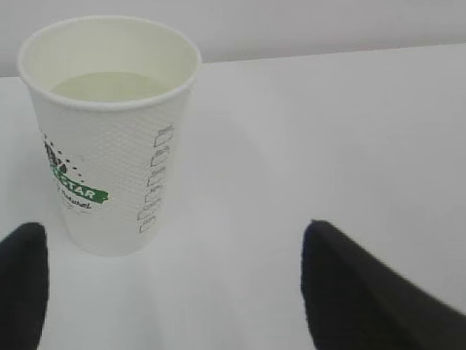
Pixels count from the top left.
My fingers vs the paper cup at (110, 133): how far apart, left to right in inches? Answer in a sentence.
The horizontal offset in the image from the tool tip to the paper cup at (110, 133) is 1.1 inches to the left.
Tell me the along-axis distance from the gripper's tips to the paper cup at (110, 133). Measure in inches. Answer in a sentence.
The remaining forward travel before the fingers are even with the paper cup at (110, 133) is 3.6 inches.
